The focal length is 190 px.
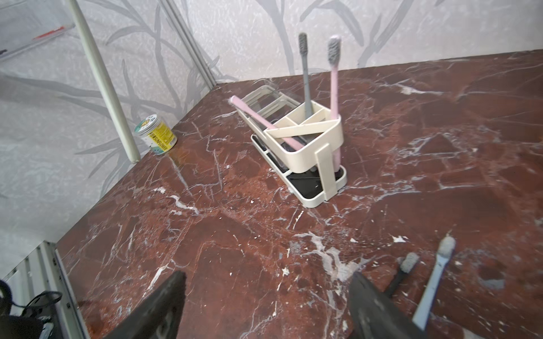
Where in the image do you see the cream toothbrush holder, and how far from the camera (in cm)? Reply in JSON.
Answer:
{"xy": [329, 140], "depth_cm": 22.8}

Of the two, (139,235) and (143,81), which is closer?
(139,235)

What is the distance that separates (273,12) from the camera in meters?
0.522

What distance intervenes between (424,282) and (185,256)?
329 millimetres

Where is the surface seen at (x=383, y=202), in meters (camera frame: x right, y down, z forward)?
(0.163, 0.041, 0.262)

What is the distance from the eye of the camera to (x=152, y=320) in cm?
6.8

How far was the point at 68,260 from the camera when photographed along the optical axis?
0.437 meters

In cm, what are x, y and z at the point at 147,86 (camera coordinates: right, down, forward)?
(-40.6, -27.1, 66.0)

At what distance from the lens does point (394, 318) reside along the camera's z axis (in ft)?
0.212

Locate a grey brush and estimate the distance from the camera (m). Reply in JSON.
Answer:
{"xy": [305, 73], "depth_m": 0.248}

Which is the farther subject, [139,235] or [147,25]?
[147,25]

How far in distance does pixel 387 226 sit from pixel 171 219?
0.383 m

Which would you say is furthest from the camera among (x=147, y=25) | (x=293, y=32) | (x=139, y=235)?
(x=147, y=25)

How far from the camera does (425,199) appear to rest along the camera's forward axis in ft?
0.806

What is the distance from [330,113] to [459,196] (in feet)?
0.604

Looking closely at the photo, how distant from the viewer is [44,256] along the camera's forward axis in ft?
1.570

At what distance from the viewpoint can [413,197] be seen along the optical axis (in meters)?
0.252

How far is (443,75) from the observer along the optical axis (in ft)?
1.205

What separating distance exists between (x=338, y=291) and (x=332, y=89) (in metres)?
0.211
